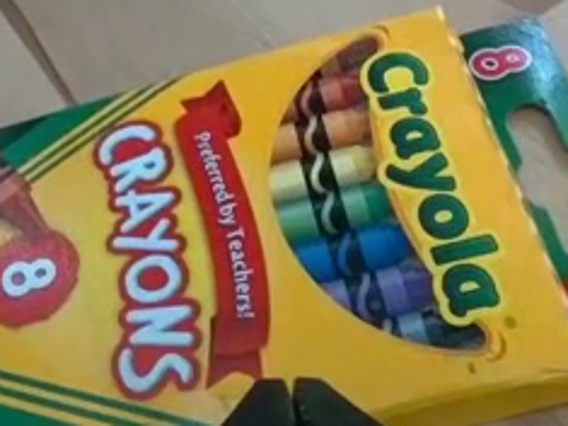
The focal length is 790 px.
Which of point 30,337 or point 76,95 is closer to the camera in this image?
point 30,337

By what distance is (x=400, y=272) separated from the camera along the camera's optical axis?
11.7 cm

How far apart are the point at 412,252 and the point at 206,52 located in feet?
0.216

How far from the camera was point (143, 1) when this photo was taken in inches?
6.72

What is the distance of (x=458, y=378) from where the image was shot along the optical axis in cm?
10.8

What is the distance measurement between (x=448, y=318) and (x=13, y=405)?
0.213 feet

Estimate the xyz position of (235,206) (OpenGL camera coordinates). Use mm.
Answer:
(-8, 1, -127)

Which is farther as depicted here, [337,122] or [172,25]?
[172,25]

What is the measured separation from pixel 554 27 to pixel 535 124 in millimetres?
22

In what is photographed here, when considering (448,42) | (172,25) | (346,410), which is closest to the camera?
(346,410)

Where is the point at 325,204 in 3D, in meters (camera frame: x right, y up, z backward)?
(0.006, 0.001, -0.124)

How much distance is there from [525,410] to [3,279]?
0.082 metres

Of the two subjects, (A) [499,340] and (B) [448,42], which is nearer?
(A) [499,340]

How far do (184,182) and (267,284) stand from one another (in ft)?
0.079

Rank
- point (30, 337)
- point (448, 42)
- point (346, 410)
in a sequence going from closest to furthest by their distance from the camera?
point (346, 410) → point (30, 337) → point (448, 42)

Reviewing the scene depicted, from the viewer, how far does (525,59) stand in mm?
146

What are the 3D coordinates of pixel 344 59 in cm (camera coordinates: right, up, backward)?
(1.0, 2.6, -14.0)

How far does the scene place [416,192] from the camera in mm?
124

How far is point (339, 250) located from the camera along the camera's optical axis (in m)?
0.120

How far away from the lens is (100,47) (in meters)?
0.165

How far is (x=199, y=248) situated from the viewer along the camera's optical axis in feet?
0.404

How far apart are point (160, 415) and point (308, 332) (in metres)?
0.024

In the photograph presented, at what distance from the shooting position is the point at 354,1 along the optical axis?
0.161 metres
